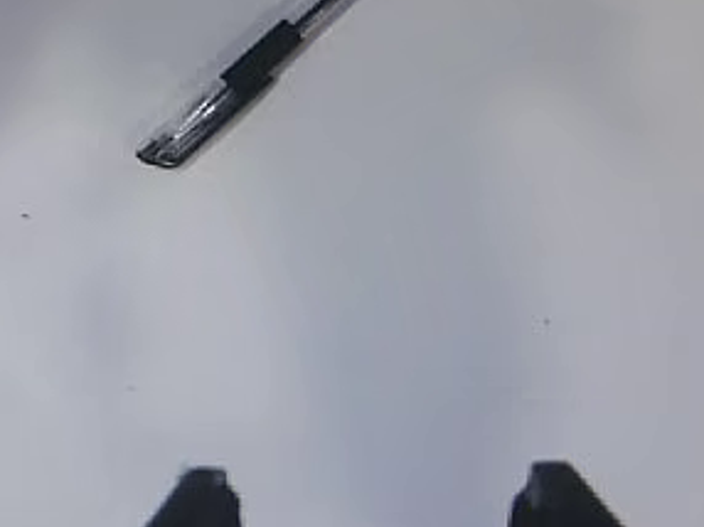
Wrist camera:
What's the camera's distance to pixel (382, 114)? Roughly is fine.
16 inches.
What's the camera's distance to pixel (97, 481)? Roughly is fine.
16 inches.
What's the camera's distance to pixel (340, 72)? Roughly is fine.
16 inches.
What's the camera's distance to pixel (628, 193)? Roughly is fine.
16 inches.
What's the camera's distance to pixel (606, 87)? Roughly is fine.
16 inches.
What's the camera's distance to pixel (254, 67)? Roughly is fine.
16 inches.
